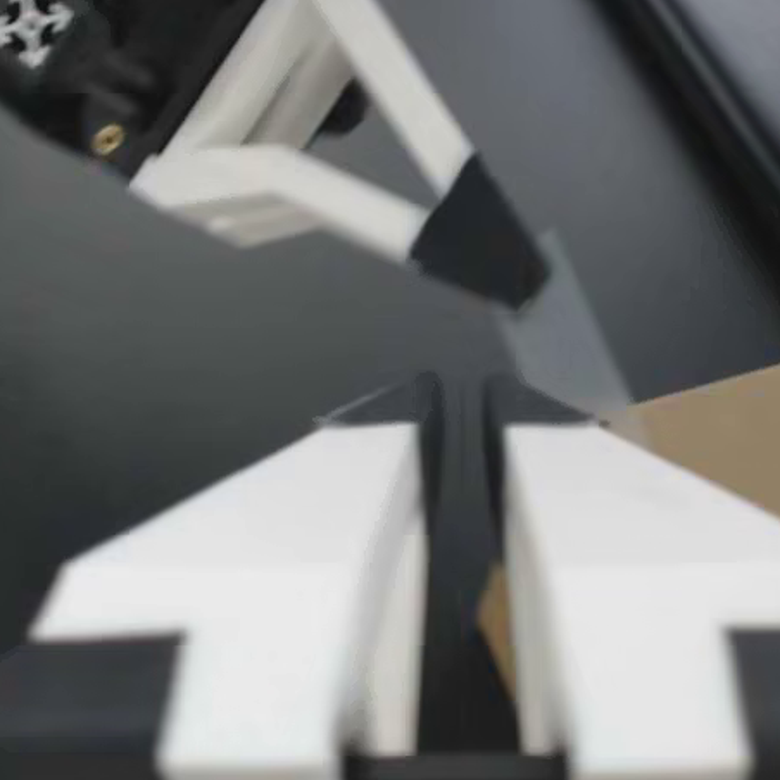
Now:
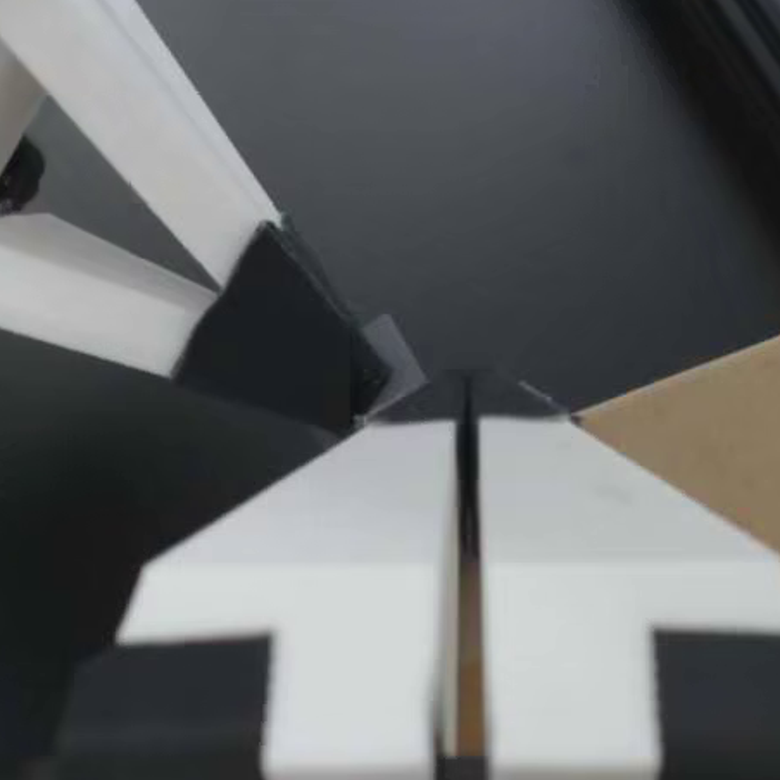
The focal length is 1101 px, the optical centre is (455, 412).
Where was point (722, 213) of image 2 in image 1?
[773, 325]
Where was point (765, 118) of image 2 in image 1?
out of view
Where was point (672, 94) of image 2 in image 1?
[736, 242]
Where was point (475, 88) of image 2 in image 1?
[594, 236]
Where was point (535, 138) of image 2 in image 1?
[637, 271]
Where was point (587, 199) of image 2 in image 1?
[675, 313]
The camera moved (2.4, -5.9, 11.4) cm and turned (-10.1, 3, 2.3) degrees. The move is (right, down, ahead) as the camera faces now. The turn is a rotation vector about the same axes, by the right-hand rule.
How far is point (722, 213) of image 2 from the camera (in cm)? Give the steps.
Match in image 1: (773, 325)
Lens distortion: small
Corrected for the turn = (773, 325) rotated by (10.1, -3, -2.3) degrees = (712, 116)
Disparity in y = 116 - 213 = -97 px
Pixels from centre = 116 - 412 = -296 px
Depth = (focal length * move down - pixels from centre * move ahead) / disparity = (1101 * (-5.9) - (-296) * 11.4) / (-97) = (-6495.9 - (-3374.4)) / (-97) = -3121.5 / (-97) = 32.2 cm
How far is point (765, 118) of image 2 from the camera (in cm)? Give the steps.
Match in image 1: out of view, so can't triangulate
Estimated depth ≈ 30.9 cm
